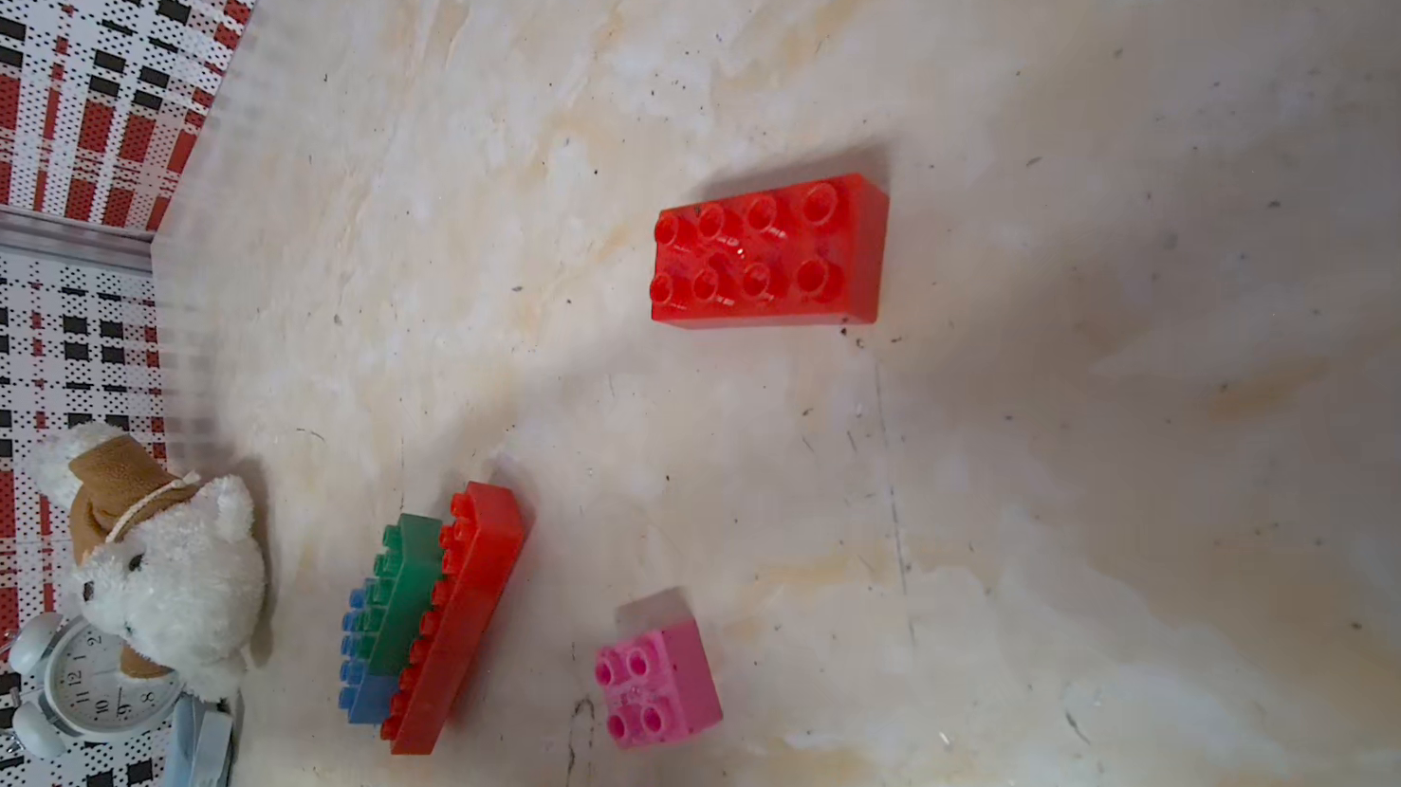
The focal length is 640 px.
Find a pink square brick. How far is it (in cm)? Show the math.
Pixel: (654, 678)
Opposite edges: (607, 703), (710, 673)
Apparent size = sqrt((710 - 607)**2 + (703 - 673)**2) = 107 px
Actual size ~ 3.6 cm
Distance = focal length * actual size / apparent size = 640 * 3.6 / 107 = 21.5 cm
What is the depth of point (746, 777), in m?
0.204
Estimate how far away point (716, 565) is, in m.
0.212
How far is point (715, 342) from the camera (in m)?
0.211
